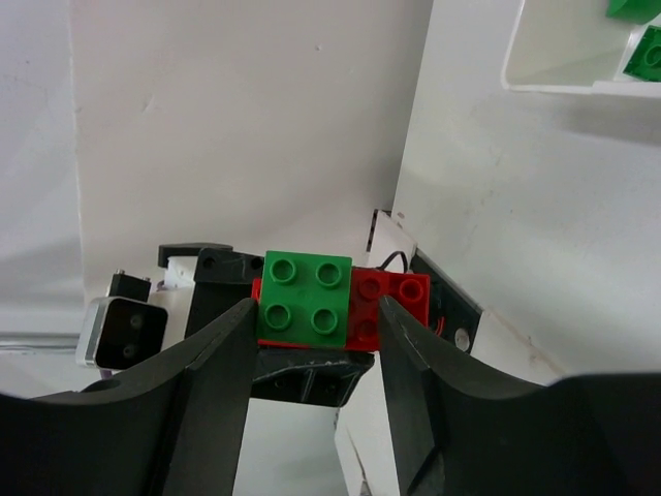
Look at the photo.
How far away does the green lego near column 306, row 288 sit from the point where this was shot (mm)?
144 mm
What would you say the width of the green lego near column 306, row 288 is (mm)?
31 mm
